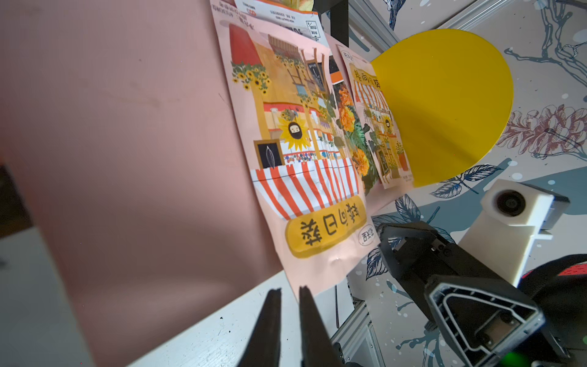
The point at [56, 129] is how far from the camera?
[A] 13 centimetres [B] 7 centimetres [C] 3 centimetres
B
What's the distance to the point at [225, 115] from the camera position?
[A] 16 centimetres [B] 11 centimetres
B
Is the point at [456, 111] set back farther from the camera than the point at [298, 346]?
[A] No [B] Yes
A
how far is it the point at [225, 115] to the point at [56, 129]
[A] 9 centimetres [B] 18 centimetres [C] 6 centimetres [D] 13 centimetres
C
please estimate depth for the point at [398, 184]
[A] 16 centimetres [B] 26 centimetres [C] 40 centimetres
B
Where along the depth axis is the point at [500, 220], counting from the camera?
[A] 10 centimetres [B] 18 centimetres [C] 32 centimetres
B
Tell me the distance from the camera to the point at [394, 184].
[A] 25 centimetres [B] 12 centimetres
A
